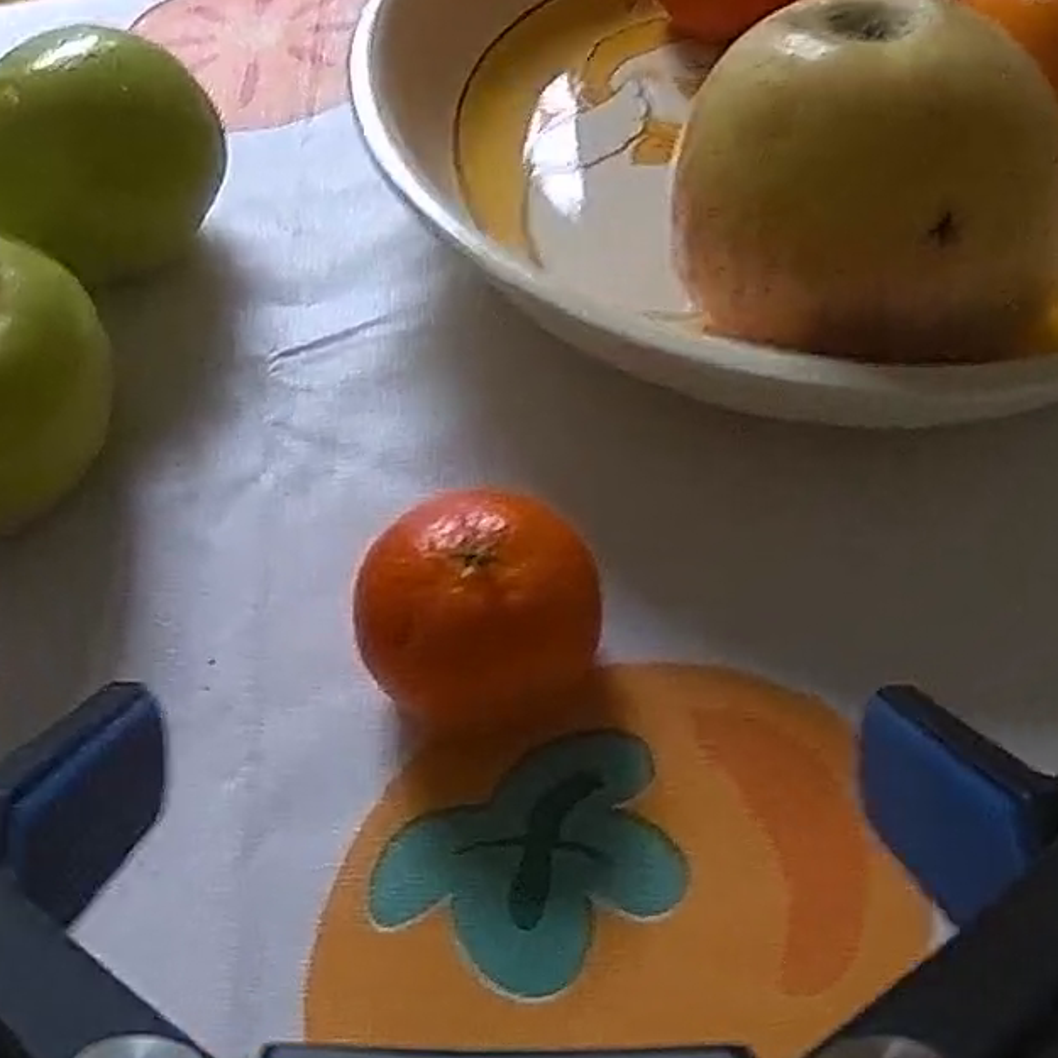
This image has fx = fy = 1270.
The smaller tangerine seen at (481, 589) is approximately 36 millimeters in width.
